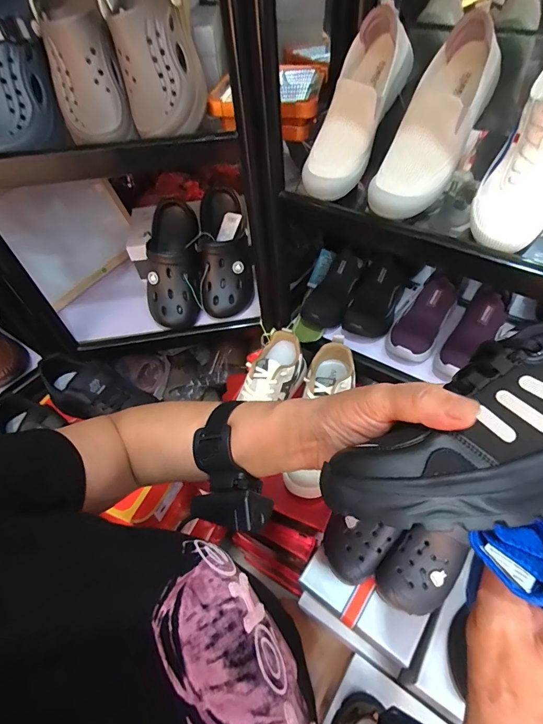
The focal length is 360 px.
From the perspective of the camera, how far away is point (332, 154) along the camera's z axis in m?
0.54

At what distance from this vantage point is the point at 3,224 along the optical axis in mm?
796

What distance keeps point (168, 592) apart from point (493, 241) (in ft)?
1.69

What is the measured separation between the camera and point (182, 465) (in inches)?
12.37

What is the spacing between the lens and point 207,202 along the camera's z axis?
0.82 meters

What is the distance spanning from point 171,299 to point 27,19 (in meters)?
0.43

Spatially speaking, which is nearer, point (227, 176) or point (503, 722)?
point (503, 722)

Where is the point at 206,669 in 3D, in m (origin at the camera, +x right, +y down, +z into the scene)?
(-0.036, 0.172, 0.196)

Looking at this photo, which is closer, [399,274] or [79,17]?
[79,17]

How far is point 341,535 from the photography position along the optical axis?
0.60 m

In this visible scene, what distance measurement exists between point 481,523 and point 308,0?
0.94 m

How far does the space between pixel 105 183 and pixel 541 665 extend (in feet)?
3.19

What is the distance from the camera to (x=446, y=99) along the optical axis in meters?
0.45

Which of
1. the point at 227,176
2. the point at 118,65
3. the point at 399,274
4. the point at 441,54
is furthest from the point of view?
the point at 227,176

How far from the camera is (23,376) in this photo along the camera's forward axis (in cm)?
73.4

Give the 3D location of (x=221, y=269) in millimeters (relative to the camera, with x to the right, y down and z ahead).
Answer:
(-103, -192, 785)

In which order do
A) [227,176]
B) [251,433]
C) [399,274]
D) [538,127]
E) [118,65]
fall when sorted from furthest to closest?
1. [227,176]
2. [399,274]
3. [118,65]
4. [538,127]
5. [251,433]

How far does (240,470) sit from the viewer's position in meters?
0.29

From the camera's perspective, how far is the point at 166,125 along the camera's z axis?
547 millimetres

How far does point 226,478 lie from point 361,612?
1.521 ft

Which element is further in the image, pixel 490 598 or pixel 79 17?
pixel 79 17

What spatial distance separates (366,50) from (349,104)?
86 mm

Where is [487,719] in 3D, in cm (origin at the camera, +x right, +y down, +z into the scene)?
(12.3, 20.4, 19.0)
